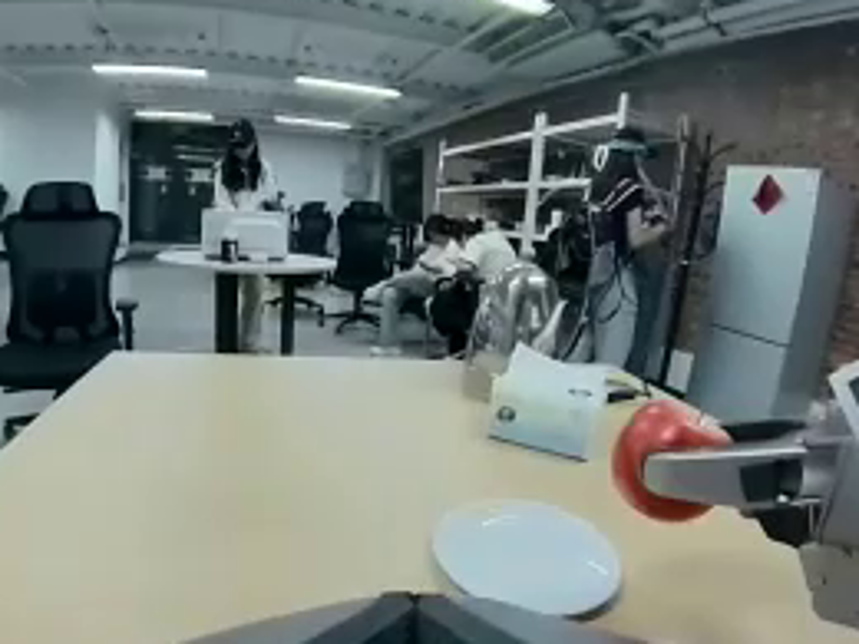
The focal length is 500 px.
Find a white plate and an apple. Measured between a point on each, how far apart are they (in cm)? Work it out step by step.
White plate: pixel (523, 563), depth ≈ 37.0 cm
Apple: pixel (635, 450), depth ≈ 29.9 cm
Gap across the image ≈ 11.5 cm
Depth gap = 37.0 - 29.9 = 7.1 cm
Total distance = √(gap across the image² + depth gap²) = √(11.5² + 7.1²) = 13.5 cm
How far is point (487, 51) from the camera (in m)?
3.899
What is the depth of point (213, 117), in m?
4.887
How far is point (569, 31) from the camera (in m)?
3.121
